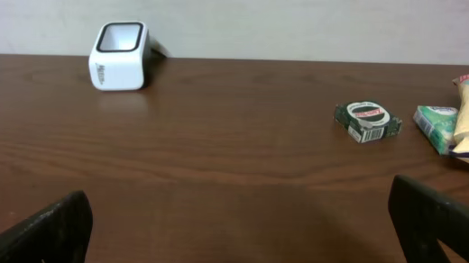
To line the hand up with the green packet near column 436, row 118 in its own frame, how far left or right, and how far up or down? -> 26.4 cm right / 10.4 cm down.
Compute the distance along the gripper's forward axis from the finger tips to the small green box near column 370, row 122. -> Roughly 26.3 cm.
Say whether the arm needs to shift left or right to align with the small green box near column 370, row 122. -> Right.
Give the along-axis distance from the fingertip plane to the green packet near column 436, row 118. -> Roughly 26.6 cm.
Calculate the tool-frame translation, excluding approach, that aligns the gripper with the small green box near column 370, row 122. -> 17.7 cm right / 10.9 cm down.
